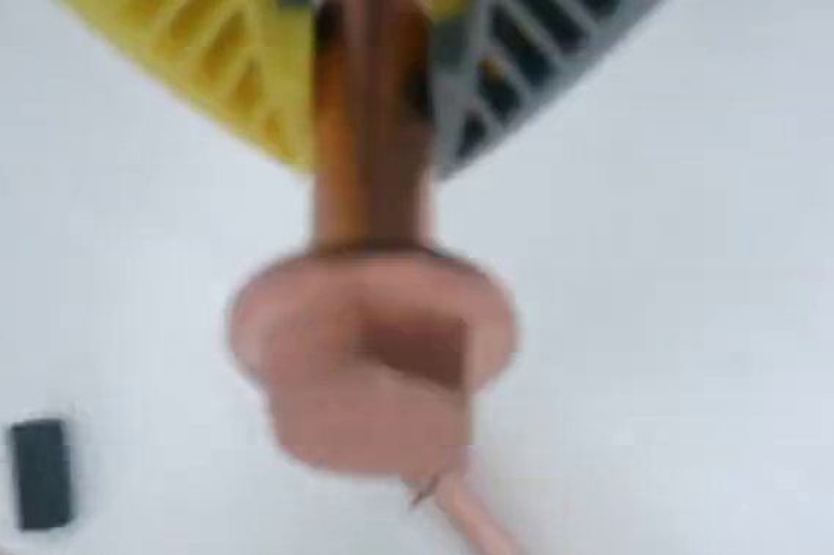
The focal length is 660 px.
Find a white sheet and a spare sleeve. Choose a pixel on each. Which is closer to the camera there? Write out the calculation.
White sheet: at (692, 321), depth: about 40.5 cm
Spare sleeve: at (40, 472), depth: about 30.0 cm
Depths: 30.0 < 40.5
Closer to the camera: spare sleeve
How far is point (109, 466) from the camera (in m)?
0.31
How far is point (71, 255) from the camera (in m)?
0.33
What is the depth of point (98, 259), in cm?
33.2
